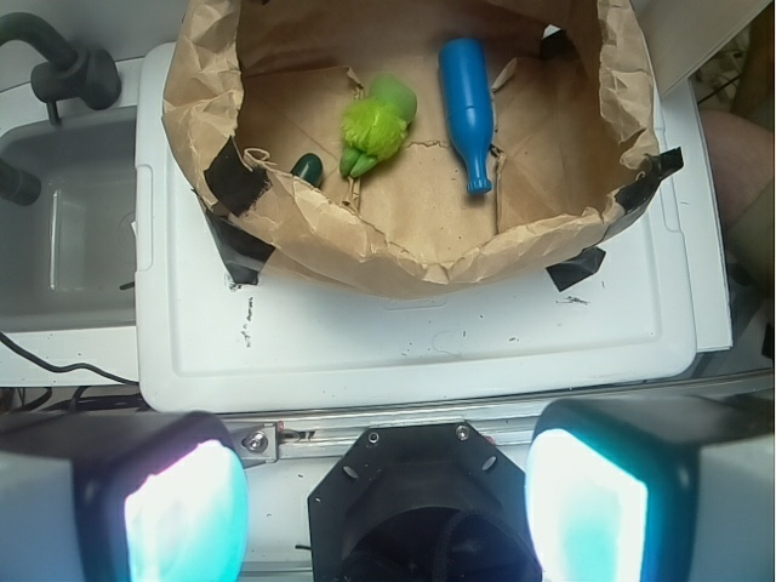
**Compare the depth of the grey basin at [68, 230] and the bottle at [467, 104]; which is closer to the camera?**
the bottle

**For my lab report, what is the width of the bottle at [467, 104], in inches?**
roughly 1.3 inches

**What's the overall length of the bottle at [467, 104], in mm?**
roughly 113 millimetres

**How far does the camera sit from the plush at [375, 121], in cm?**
roughly 26.8 centimetres

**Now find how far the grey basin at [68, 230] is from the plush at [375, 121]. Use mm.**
roughly 329 millimetres

